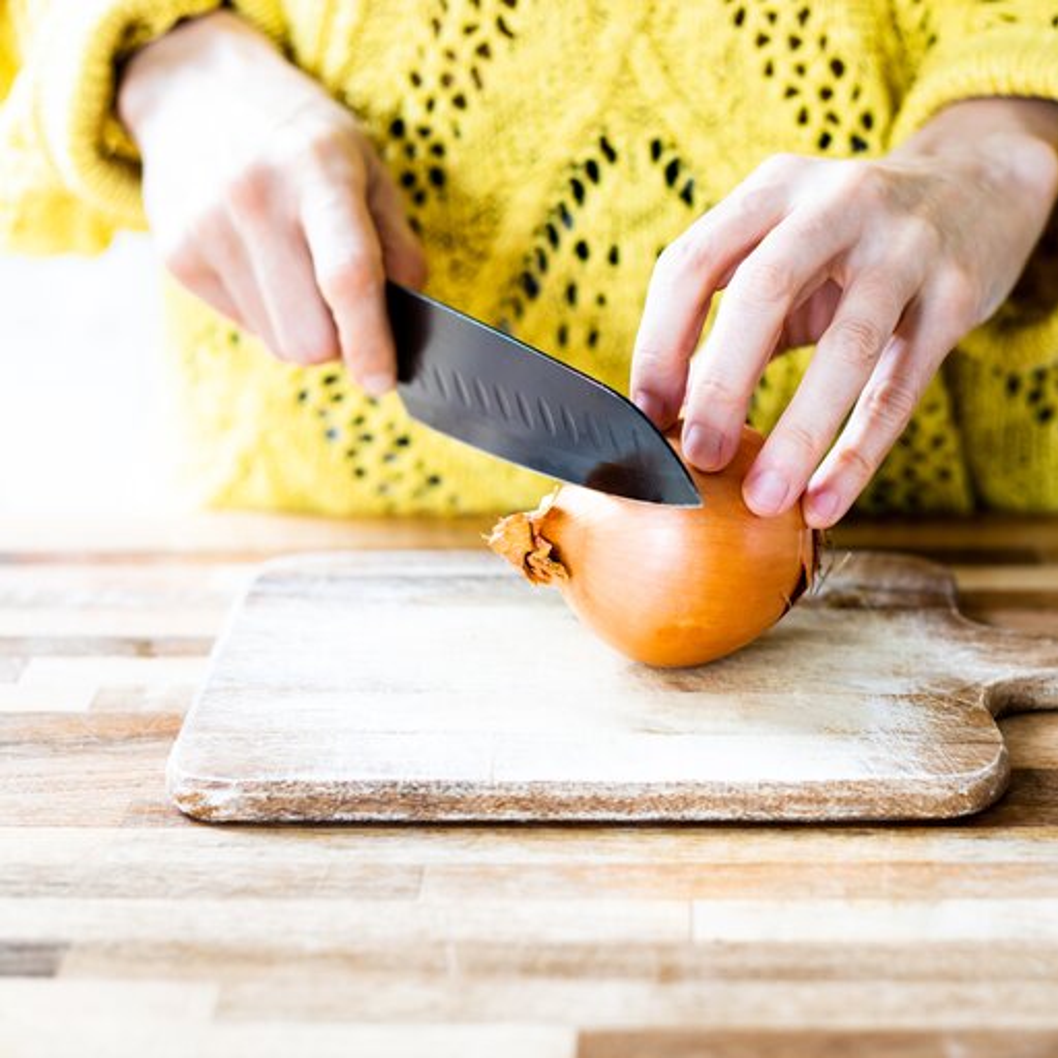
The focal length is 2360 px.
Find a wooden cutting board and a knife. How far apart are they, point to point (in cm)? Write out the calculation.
Wooden cutting board: at (639, 734), depth ~ 69.8 cm
Knife: at (527, 403), depth ~ 72.5 cm
Difference across the image ~ 10.5 cm
Depth difference = 72.5 - 69.8 = 2.7 cm
Distance = sqrt(difference across the image**2 + depth difference**2) = sqrt(10.5**2 + 2.7**2) = 10.8 cm
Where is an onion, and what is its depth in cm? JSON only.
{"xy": [666, 565], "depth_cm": 70.5}
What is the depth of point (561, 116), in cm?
82.5
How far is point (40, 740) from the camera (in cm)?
71.3
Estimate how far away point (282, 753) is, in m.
0.687
